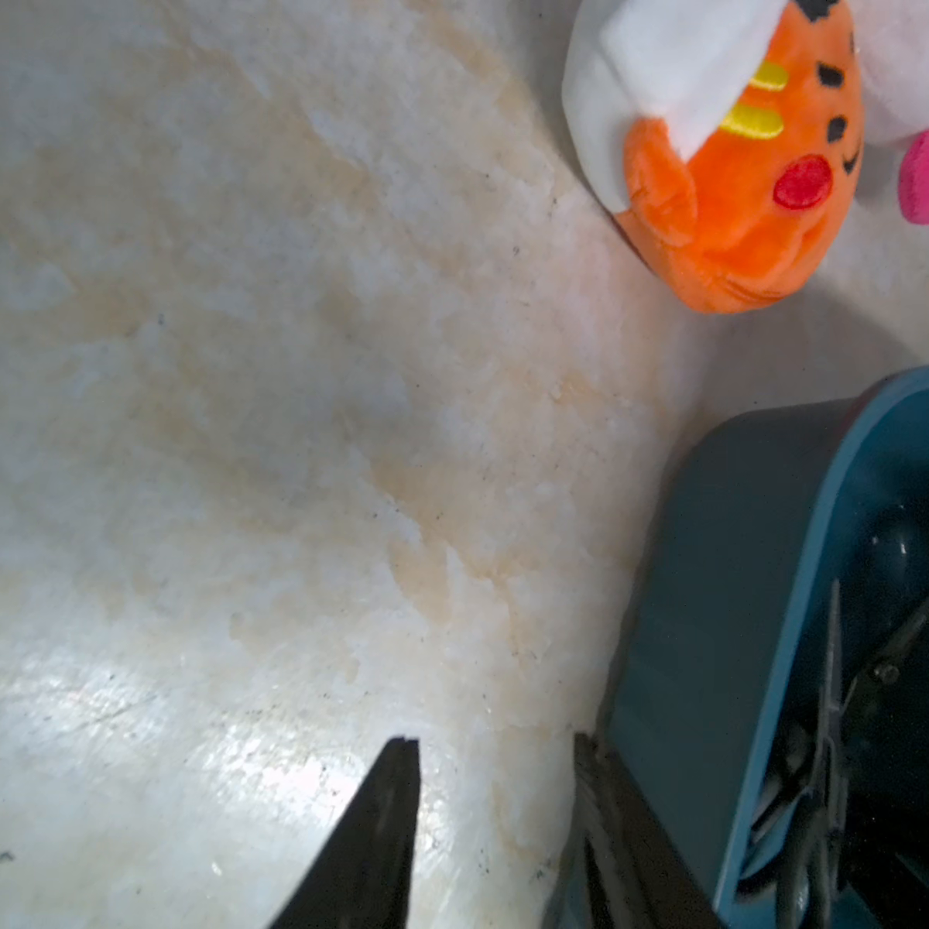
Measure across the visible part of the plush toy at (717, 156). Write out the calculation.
True span ≈ 7.2 cm
Edge pixels: (578, 156), (860, 156)
Apparent span = 860 − 578 = 282 px
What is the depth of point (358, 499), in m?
0.14
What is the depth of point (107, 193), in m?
0.12
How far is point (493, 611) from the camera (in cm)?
16.1
